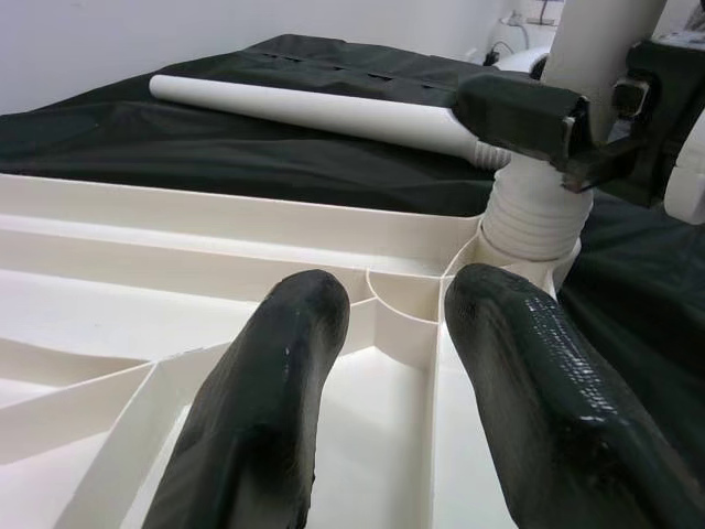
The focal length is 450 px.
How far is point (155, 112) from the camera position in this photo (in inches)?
15.99

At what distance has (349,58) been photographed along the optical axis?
1.829 ft

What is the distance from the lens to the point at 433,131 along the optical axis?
337mm

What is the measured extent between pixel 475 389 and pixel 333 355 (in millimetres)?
29

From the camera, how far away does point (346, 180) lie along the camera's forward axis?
0.322m

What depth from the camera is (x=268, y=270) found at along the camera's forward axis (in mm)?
237

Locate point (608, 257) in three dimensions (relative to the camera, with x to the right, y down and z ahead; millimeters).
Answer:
(158, -2, 286)

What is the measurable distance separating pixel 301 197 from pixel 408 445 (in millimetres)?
186

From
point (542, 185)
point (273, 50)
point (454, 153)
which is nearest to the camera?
point (542, 185)

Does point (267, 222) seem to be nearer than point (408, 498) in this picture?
No

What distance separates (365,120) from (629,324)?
0.764ft

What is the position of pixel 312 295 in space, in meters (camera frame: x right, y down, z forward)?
(-0.009, 0.007, 0.084)

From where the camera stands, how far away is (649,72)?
0.526ft

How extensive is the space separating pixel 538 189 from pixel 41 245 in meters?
0.253

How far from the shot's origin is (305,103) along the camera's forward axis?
37.5 centimetres

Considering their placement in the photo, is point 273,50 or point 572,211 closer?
point 572,211

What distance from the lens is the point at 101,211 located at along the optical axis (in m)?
0.266

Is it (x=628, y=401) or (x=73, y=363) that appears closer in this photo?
(x=628, y=401)

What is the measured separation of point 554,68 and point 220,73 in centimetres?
40.1

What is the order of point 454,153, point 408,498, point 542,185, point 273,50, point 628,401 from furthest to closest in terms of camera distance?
point 273,50, point 454,153, point 542,185, point 408,498, point 628,401

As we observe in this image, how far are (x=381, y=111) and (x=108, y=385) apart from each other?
0.275 meters

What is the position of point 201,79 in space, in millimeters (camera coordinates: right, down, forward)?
(-150, -170, 424)

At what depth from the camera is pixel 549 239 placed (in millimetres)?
221
